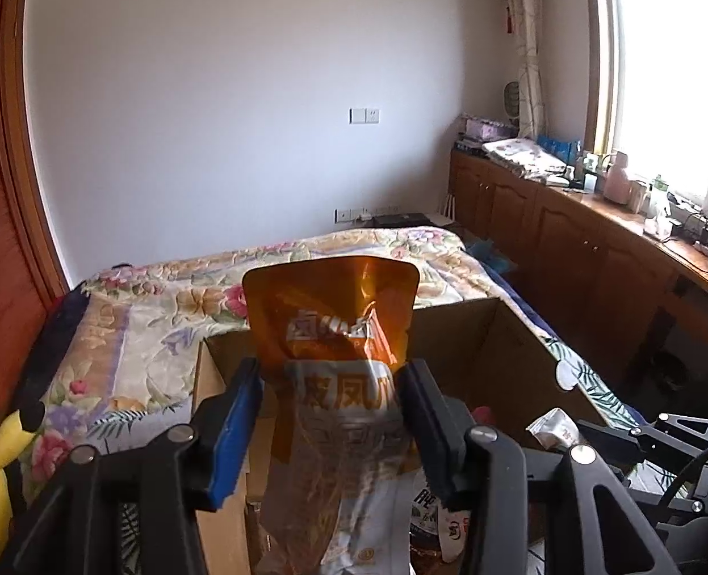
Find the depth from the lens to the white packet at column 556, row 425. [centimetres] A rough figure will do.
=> Roughly 18 cm.
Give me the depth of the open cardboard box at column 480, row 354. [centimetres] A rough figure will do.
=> Depth: 39 cm.
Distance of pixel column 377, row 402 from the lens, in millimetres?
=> The depth is 101 mm.
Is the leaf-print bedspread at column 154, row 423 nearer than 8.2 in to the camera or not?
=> no
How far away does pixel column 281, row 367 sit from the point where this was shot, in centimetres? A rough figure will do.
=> It's about 11 cm away.
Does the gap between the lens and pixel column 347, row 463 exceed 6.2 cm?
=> yes
